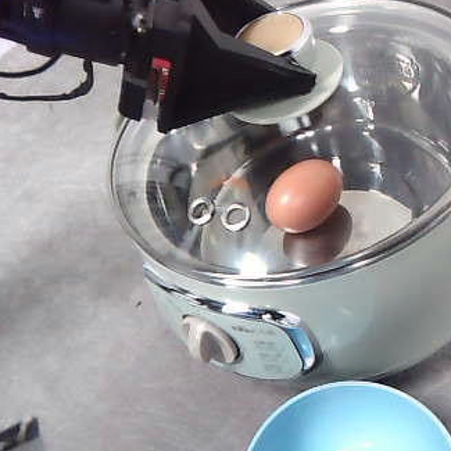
> Any idea how wide the brown egg at (304,194) is?
2.2 inches
> Taking depth into account, what's the distance between the lid at (412,122) and the brown egg at (304,194)?
3.5 inches
> Depth estimate for the brown egg at (304,194), please.
16.3 inches
